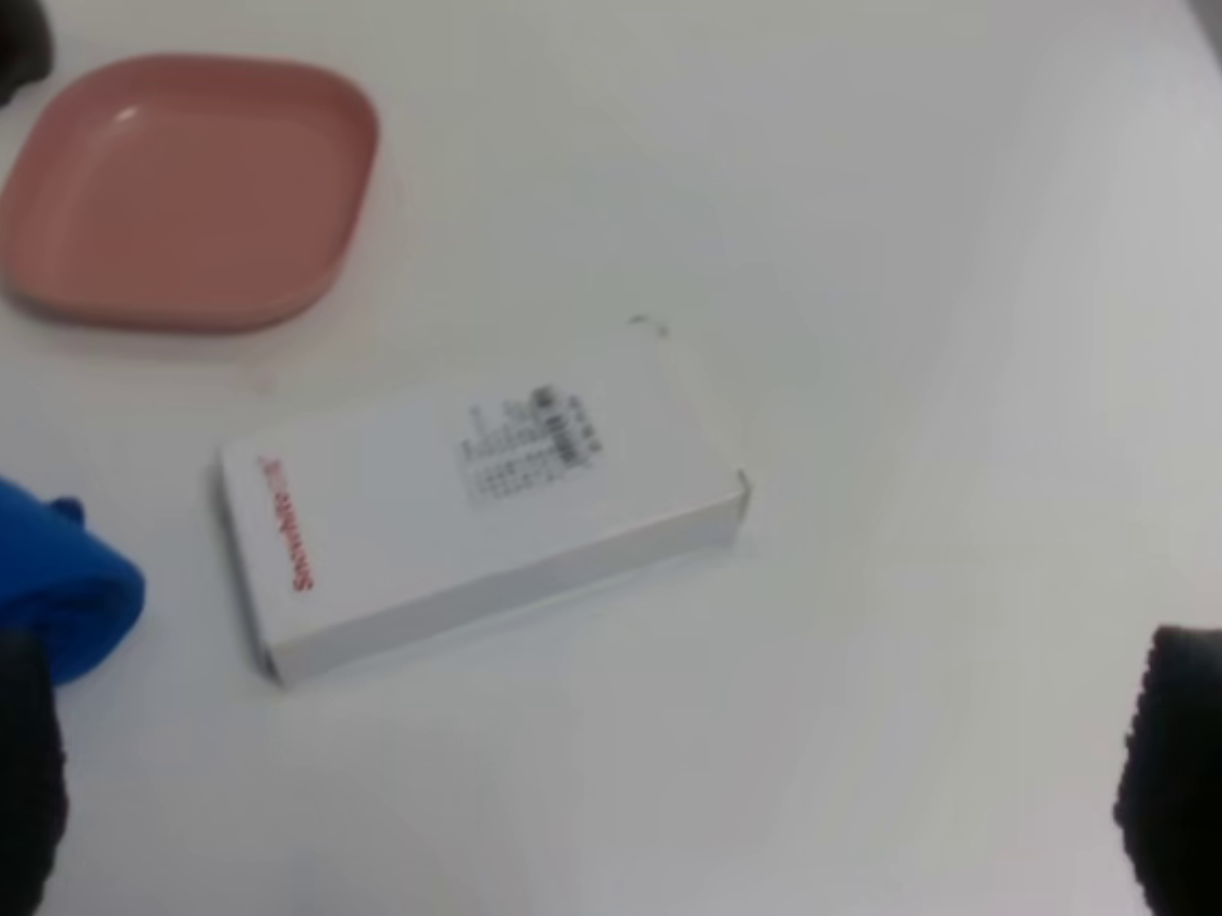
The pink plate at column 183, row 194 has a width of 12.7 cm.
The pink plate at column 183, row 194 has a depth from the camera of 50.2 cm.
